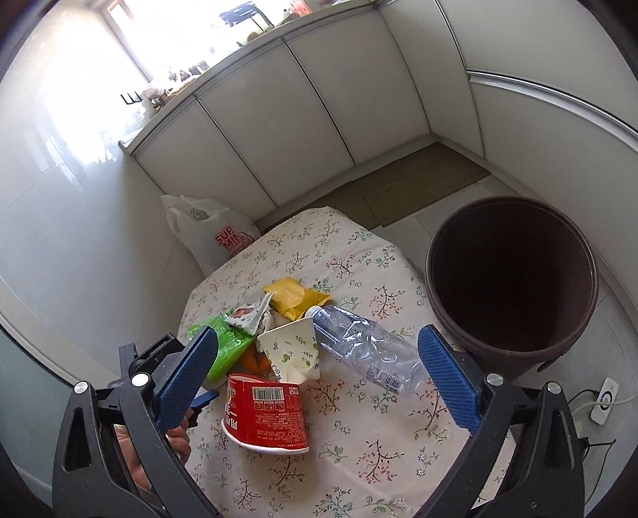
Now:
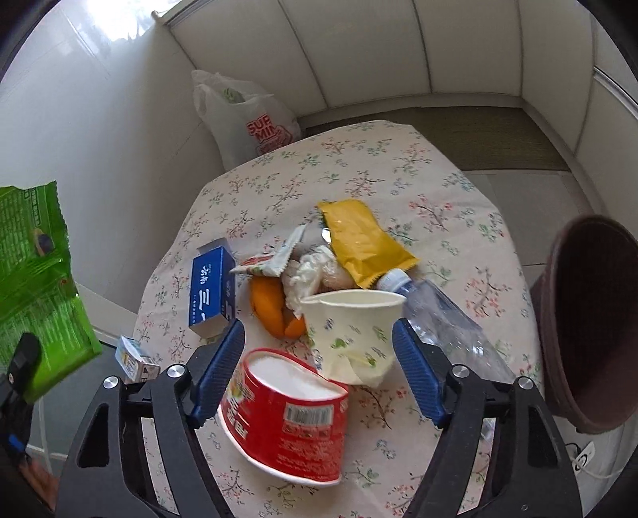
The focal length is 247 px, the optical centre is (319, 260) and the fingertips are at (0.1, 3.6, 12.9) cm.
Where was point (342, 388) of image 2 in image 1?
[294, 385]
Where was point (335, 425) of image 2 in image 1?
[288, 402]
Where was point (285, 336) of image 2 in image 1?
[261, 371]
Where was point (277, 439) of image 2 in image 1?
[253, 417]
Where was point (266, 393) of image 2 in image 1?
[240, 385]
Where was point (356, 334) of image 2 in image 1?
[290, 346]
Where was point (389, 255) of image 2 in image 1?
[310, 299]
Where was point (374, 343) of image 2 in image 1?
[302, 348]
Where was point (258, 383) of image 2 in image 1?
[235, 381]
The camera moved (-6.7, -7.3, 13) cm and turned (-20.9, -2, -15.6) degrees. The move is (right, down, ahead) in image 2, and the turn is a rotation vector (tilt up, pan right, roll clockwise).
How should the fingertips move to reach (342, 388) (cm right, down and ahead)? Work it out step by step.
Match in image 1: (294, 385)
Lens distortion: significant, but it mostly cancels in the depth
With the camera's turn undone = (294, 385) rotated by (20.9, 2, 15.6) degrees = (287, 278)
Shift in y = 278 - 388 = -110 px
Pixels from centre = 278 - 260 = 18 px
Depth = (focal length * move down - pixels from centre * move ahead) / shift = (247 * (-7.3) - 18 * 13) / (-110) = (-1803.1 - 234) / (-110) = -2037.1 / (-110) = 18.5 cm
Right of the camera ≈ 1.9 cm
Down from the camera ≈ 10.7 cm
From the fingertips = (right, down, depth) - fingertips = (1.9, 10.7, 18.5) - (0.1, 3.6, 12.9) = (1.8, 7.1, 5.6) cm
If I closed now, would that point be between the fingertips? no
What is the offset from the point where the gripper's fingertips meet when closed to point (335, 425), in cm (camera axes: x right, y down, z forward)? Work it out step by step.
Match in image 1: (288, 402)
Lens distortion: significant, but it mostly cancels in the depth
With the camera's turn undone = (288, 402) rotated by (20.9, 2, 15.6) degrees = (279, 289)
Shift in y = 289 - 425 = -136 px
Pixels from centre = 289 - 260 = 29 px
Depth = (focal length * move down - pixels from centre * move ahead) / shift = (247 * (-7.3) - 29 * 13) / (-136) = (-1803.1 - 377) / (-136) = -2180.1 / (-136) = 16.0 cm
Right of the camera ≈ 1.3 cm
Down from the camera ≈ 12.9 cm
From the fingertips = (right, down, depth) - fingertips = (1.3, 12.9, 16.0) - (0.1, 3.6, 12.9) = (1.2, 9.3, 3.1) cm
If I closed now, would that point be between the fingertips? no
